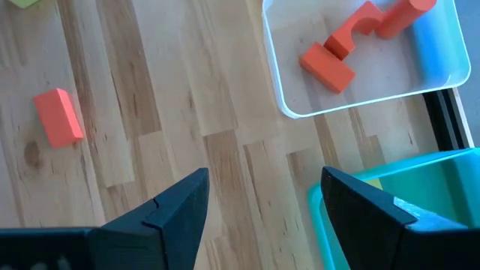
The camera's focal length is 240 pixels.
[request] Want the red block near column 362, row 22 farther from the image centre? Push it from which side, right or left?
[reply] left
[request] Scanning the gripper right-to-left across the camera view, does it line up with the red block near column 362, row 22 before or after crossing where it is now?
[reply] before
